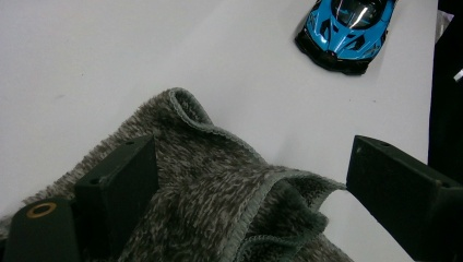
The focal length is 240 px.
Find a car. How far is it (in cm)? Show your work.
Position in the image: (341, 36)
Edge pixels: (307, 18), (383, 41)
Apparent span = √((383 − 307)² + (41 − 18)²) = 79 px
Real span ≈ 6.6 cm
Distance = focal length × real span ÷ apparent span = 240 × 6.6 ÷ 79 = 20.1 cm
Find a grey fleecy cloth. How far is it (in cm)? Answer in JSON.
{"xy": [234, 205], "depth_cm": 9.8}
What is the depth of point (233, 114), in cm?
17.3
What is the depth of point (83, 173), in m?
0.113
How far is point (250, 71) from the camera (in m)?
0.193
